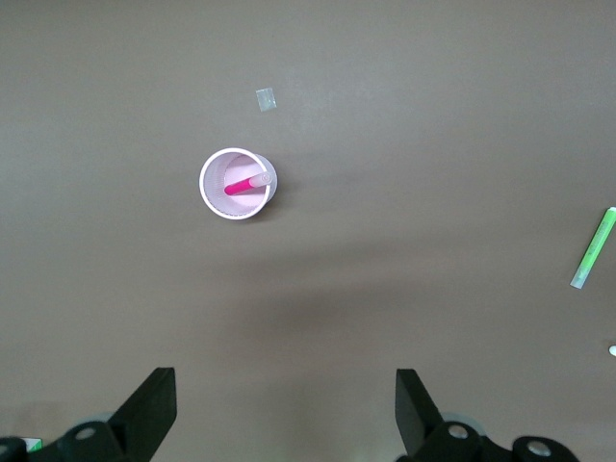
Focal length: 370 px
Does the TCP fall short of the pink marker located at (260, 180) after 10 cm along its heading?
yes
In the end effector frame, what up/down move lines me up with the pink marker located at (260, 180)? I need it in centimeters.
10.4 cm up
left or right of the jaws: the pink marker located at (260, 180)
left
